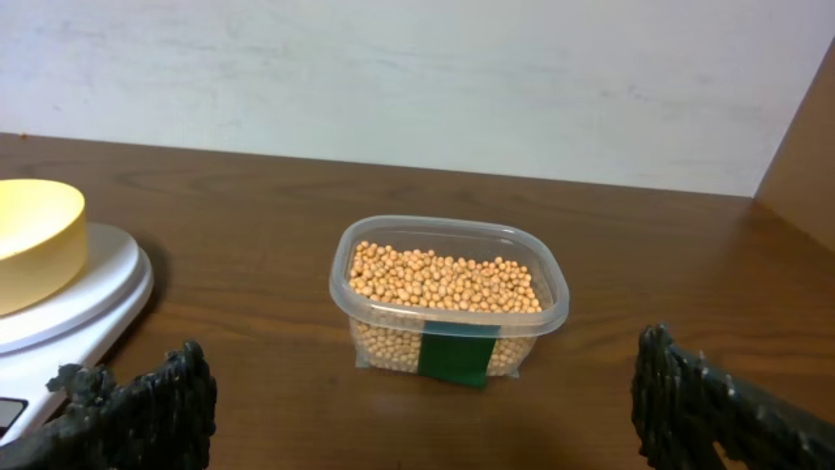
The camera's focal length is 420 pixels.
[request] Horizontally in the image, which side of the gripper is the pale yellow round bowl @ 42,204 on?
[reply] left
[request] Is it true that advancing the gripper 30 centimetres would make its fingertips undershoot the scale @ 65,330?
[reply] no
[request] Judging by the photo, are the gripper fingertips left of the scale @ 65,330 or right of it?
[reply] right
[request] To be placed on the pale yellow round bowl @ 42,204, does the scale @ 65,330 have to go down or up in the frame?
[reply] up
